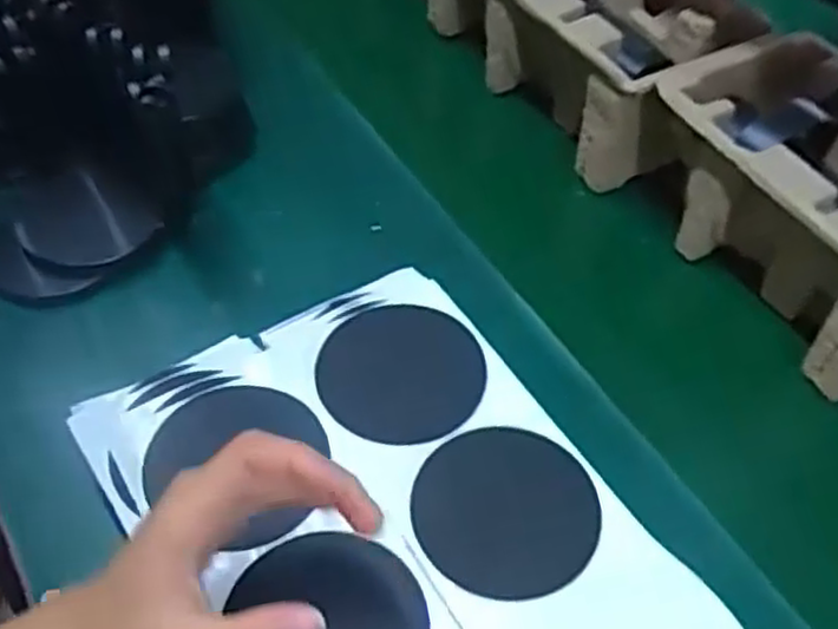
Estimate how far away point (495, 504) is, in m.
0.417
